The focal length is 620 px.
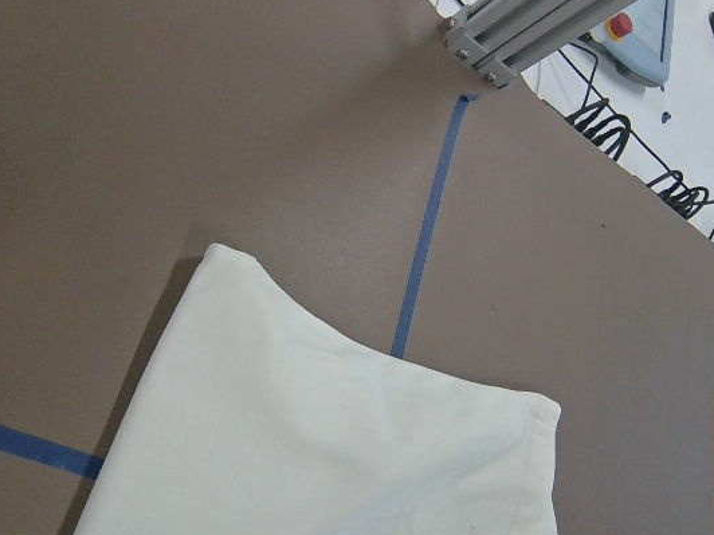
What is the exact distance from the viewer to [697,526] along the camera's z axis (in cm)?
55.0

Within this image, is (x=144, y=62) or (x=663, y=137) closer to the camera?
(x=144, y=62)

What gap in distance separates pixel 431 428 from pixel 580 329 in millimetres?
186

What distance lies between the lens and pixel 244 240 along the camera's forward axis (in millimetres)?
370

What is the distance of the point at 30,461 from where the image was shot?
28.4 cm

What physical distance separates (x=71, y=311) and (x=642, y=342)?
0.479 metres

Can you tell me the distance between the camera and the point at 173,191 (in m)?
0.351

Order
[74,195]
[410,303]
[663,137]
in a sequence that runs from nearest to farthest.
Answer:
[74,195]
[410,303]
[663,137]

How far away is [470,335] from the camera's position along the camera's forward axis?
1.480ft

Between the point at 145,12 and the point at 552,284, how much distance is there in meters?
0.361

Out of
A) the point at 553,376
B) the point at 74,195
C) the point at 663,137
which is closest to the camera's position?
the point at 74,195

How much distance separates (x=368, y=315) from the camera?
40.6 centimetres

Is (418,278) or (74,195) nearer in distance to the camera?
(74,195)

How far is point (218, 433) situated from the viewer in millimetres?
330

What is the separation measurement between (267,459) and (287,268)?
0.111m

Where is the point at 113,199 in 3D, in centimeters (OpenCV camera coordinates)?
(-12.9, -3.6, 33.1)

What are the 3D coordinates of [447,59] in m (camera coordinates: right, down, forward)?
(0.073, -0.168, 0.502)

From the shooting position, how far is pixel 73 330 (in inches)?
12.04

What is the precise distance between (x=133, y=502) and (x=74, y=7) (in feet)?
0.865

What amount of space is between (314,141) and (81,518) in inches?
10.04

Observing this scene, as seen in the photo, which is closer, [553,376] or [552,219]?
[553,376]

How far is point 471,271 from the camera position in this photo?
0.466m

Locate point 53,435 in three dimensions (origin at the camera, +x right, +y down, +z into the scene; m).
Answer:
(-0.141, 0.078, 0.291)
